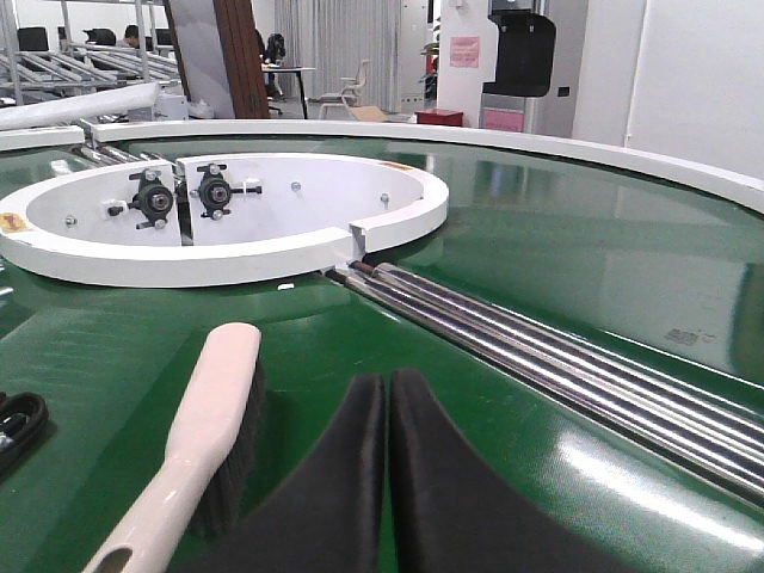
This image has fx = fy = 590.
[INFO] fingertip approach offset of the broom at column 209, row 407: 17.9 cm
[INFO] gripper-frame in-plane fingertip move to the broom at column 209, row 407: 9.5 cm to the left / 12.0 cm down
